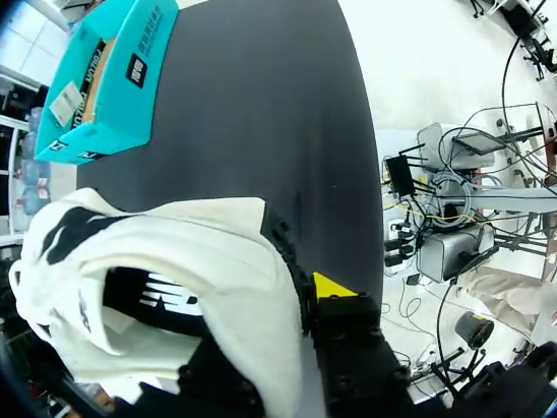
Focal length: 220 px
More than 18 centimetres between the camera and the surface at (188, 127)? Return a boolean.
True
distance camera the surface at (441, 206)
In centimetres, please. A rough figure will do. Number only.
88
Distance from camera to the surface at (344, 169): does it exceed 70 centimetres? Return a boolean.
False
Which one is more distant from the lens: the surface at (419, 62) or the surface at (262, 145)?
surface at (419, 62)
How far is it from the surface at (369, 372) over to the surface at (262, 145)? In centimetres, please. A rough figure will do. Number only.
33
